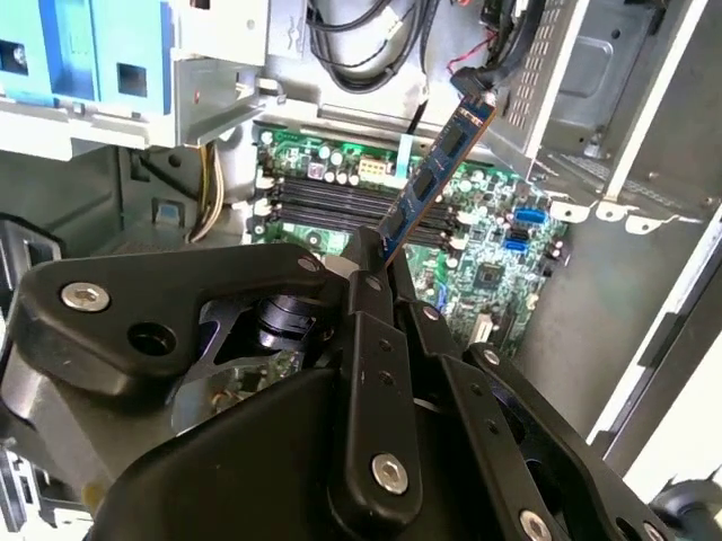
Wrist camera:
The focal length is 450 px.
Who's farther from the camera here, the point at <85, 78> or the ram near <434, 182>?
The point at <85, 78>
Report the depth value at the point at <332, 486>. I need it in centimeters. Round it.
6 cm
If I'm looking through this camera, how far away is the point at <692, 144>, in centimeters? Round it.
24 cm
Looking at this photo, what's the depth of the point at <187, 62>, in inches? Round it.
7 in
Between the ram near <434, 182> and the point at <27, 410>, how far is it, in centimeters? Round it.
11 cm
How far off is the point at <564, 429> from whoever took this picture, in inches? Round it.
4 in
